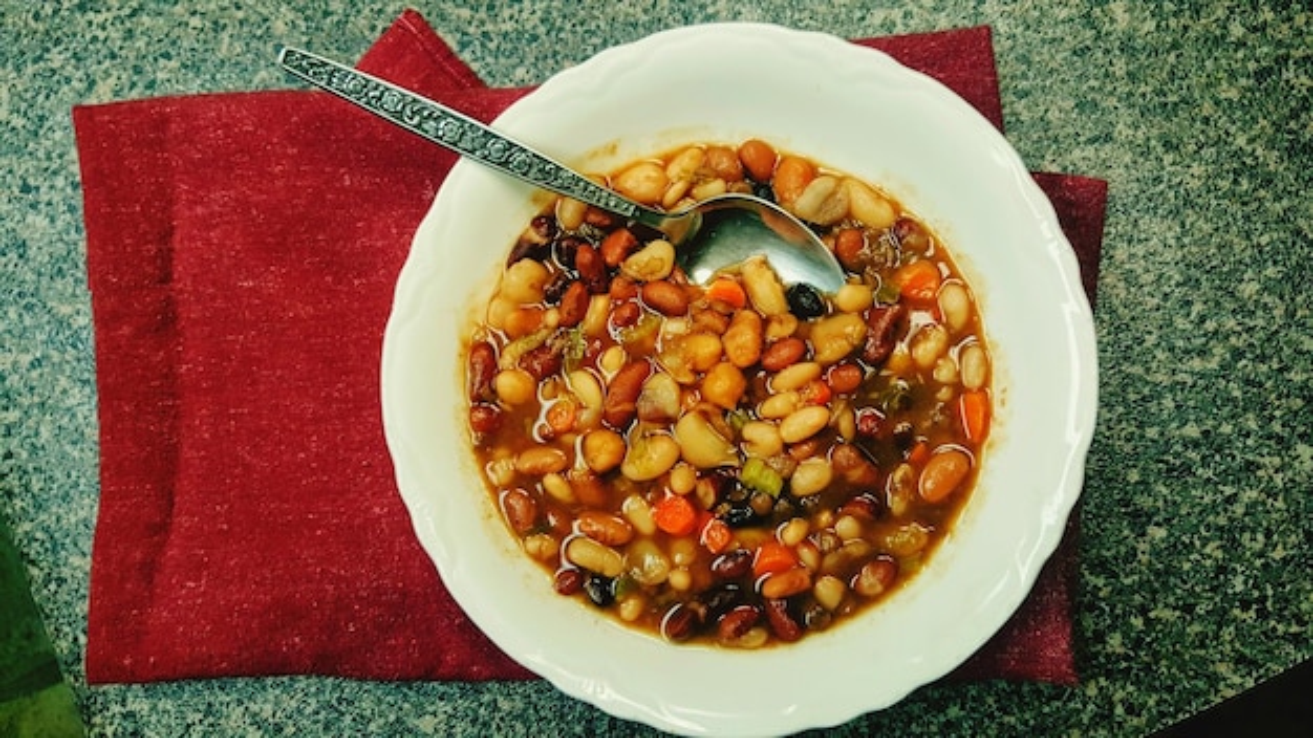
The spoon — depth?
0.55 m
What's the spatial distance between the ornate spoon handle seen at (456, 131) and the spoon seen at (686, 229)?
0.08 m
how far apart point (485, 317) and the red napkin seen at (300, 388)
0.06 m
What depth would a depth sensor at the camera report for the ornate spoon handle?
0.53 m
